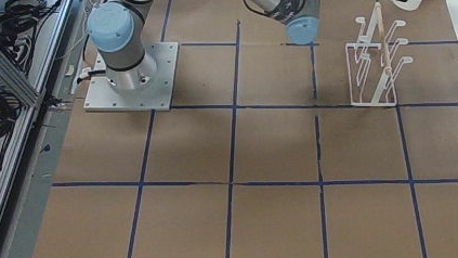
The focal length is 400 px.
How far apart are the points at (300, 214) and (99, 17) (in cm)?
72.4
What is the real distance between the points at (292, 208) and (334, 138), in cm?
23.6
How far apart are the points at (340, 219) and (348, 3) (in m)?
0.77
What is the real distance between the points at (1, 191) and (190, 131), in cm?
116.8
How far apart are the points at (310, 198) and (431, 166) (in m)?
0.34
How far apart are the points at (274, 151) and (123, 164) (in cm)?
41.3
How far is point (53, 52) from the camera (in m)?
2.16
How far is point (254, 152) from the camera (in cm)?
110.6
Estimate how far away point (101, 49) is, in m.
1.05
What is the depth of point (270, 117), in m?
1.16
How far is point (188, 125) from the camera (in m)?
1.15
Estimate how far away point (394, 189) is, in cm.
105.1
